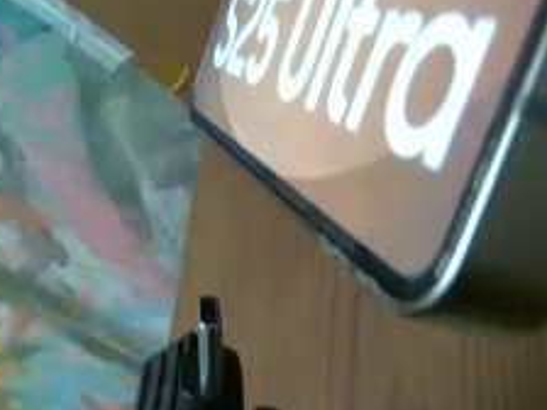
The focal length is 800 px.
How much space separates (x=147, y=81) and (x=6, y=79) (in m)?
0.169

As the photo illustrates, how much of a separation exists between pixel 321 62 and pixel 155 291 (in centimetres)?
109.2

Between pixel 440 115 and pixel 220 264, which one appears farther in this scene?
pixel 220 264

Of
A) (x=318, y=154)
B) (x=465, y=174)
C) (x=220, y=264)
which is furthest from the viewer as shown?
(x=220, y=264)

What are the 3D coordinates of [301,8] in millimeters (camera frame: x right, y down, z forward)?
(3, -20, 81)

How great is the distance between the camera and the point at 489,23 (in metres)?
0.048

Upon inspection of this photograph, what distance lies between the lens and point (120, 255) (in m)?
1.094

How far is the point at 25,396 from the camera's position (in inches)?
53.48

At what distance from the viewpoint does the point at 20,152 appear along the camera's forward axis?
97.7cm

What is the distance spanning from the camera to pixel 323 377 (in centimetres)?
48.3

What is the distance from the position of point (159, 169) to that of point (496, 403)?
2.194 feet

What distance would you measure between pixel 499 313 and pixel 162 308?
1143 mm

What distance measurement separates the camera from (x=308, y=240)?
0.581 meters

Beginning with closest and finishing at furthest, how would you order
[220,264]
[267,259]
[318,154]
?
[318,154] < [267,259] < [220,264]

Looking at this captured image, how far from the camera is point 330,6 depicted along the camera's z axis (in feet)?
0.242

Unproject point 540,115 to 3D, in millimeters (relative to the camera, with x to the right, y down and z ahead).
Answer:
(14, -5, 44)

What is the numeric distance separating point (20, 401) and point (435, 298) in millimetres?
1436

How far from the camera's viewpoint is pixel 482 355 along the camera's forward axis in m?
0.402

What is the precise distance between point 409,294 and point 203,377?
4.7 centimetres

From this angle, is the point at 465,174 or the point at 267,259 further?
the point at 267,259

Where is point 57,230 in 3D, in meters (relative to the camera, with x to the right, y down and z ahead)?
(-0.299, 0.035, 1.071)

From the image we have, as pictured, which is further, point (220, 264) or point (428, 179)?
point (220, 264)

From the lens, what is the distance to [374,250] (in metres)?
0.054
